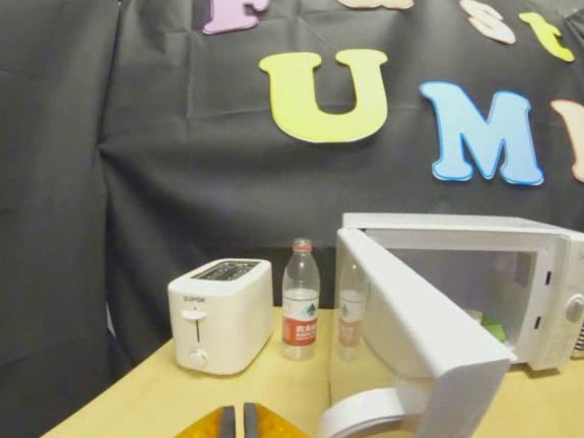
What's the camera depth reading for the white toaster near 218,314? [metres] Leave out the unit.
Answer:
0.470
how far away is the spot at pixel 382,53 from the light wooden table near 186,402
[metres] Leave out the unit.
Answer:
1.042
Quick one: depth of the spot at pixel 333,83? [metres] Leave out the unit.
Answer:
0.818
how far away is the spot at pixel 499,202 from the camera in this shot
[metres] Leave out the unit.
Answer:
0.764
what's the real distance the white toaster near 218,314 to the spot at pixel 90,76
[metres] Leave out the unit.
Answer:
0.879
How far is the spot at pixel 181,53 beyond the spot at pixel 477,332 as seen from the camera? [metres] Leave out the unit.
Answer:
0.743
1 m: is the light wooden table near 186,402 farther than that from the camera? Reply YES or NO.
Answer:
NO
Please give distance of the spot at pixel 110,426 from the spot at pixel 499,202. [metres] Leave out the unit.
Answer:
1.015
